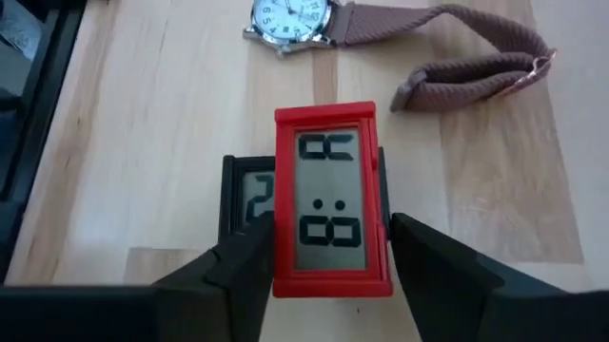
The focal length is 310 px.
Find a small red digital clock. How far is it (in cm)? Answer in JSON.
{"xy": [330, 236], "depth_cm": 9.5}
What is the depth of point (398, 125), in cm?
13.4
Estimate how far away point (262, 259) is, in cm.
8.4
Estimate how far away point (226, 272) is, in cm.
6.4
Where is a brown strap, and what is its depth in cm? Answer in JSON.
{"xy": [447, 84], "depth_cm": 11.2}
